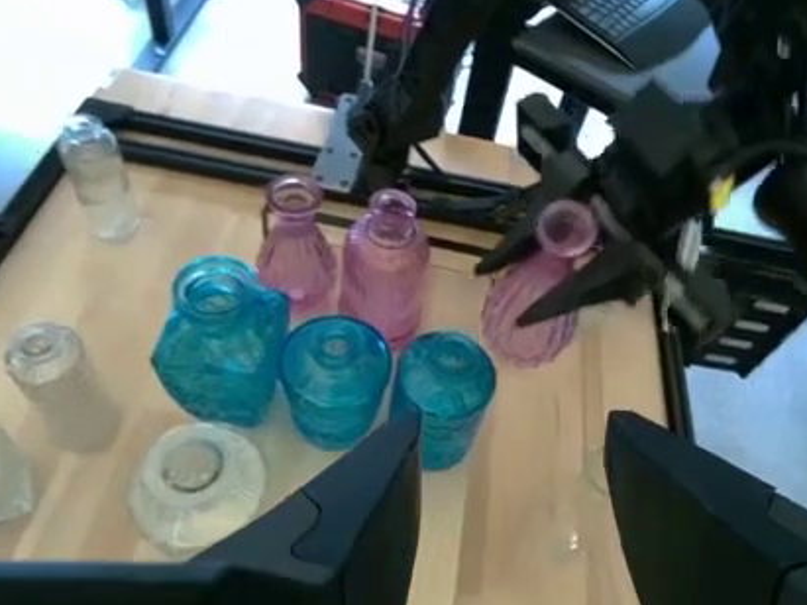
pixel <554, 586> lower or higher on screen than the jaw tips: lower
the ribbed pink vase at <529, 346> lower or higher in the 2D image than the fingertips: higher
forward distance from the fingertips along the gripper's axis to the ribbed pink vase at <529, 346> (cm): 27.2
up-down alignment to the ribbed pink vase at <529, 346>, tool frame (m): down 0.093
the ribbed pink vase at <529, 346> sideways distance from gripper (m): right 0.036
